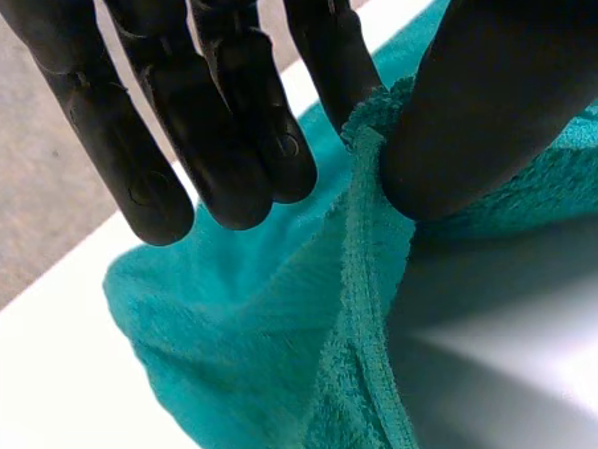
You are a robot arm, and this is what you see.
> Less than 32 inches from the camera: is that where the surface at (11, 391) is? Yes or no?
yes
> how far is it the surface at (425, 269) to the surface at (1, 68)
22.9 inches
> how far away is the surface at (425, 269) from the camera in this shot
8.9 inches
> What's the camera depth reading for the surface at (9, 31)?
23.4 inches
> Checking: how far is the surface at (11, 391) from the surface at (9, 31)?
16.6 inches
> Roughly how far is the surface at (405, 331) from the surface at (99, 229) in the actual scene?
21.1 inches
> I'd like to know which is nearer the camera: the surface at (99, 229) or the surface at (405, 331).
the surface at (405, 331)
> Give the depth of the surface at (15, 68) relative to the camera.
23.8 inches
